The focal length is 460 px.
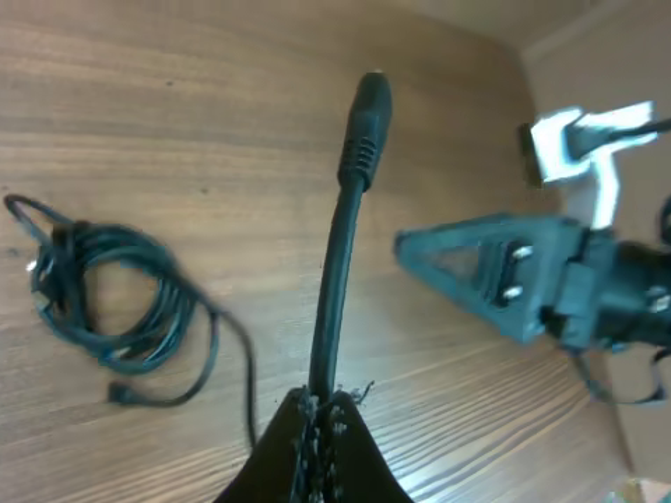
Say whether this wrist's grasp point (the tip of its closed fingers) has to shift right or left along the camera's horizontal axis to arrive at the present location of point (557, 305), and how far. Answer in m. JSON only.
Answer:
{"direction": "right", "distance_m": 0.115}

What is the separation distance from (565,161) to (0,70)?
41.6 cm

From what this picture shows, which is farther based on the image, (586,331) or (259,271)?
(259,271)

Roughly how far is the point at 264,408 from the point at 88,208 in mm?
233

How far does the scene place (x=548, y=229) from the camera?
0.742 feet

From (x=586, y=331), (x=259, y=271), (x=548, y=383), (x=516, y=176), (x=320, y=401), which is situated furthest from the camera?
(x=516, y=176)

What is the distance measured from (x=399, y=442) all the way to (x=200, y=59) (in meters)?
0.46

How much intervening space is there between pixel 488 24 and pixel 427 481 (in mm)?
711

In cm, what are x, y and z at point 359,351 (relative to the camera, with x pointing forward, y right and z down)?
(49.5, 2.6, 10.9)

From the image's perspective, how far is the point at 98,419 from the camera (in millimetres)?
337

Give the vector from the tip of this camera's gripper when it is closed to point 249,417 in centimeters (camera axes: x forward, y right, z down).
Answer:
(31.1, -7.4, 11.6)

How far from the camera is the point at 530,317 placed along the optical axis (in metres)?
0.23

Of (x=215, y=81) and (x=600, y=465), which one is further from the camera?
(x=600, y=465)

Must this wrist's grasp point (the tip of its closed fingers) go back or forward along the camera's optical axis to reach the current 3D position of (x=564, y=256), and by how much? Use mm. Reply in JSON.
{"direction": "forward", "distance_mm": 134}

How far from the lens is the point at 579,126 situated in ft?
0.82

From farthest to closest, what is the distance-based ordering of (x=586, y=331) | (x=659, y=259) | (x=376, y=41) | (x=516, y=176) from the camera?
(x=516, y=176), (x=376, y=41), (x=659, y=259), (x=586, y=331)

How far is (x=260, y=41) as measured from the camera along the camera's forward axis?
0.51 m

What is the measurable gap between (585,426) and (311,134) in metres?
0.62

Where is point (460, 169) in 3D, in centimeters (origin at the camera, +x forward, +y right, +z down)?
(67.4, 18.4, -12.1)

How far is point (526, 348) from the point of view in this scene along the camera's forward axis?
672 millimetres

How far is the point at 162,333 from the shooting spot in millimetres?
371

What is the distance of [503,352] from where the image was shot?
25.17 inches

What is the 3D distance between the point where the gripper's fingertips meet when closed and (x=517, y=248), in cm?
17.2

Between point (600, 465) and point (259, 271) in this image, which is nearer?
point (259, 271)

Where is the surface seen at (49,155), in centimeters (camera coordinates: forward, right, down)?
(35.7, -23.1, -7.7)

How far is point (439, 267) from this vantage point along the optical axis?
0.812 feet

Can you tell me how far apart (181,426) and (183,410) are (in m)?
0.01
